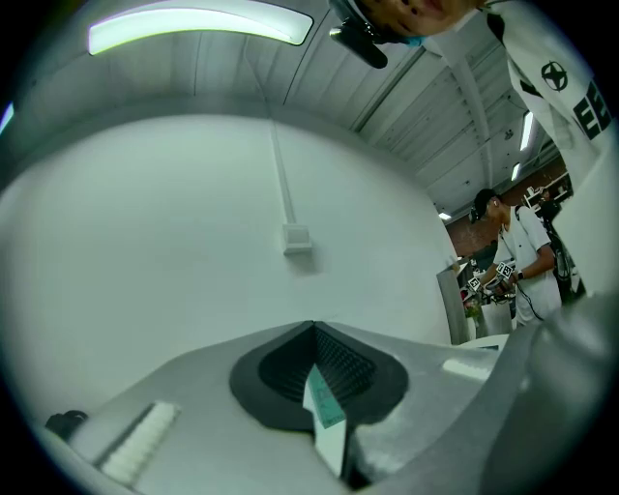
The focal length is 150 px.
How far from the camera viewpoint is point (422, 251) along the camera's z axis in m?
0.882

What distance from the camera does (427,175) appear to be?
6.576 ft

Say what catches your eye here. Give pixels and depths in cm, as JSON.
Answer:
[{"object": "wall", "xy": [175, 243], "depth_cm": 31.7}]

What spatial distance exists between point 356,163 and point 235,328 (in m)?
1.123

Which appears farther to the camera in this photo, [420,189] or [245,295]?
[420,189]

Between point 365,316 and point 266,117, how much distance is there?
3.979ft

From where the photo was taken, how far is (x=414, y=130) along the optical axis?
1.282m

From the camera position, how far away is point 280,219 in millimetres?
489

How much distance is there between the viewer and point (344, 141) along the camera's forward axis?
101.7 cm

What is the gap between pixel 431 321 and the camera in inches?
26.37

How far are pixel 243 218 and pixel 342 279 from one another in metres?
0.395

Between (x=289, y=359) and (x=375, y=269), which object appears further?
(x=375, y=269)

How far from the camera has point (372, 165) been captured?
3.451 ft

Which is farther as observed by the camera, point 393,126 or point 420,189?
point 420,189

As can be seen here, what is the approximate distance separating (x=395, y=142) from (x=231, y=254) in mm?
2168

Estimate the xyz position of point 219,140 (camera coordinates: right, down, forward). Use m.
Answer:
(-0.420, -0.487, 0.507)

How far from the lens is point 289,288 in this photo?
41.4 centimetres

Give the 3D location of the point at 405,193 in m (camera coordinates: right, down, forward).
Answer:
(0.862, -0.497, 1.160)
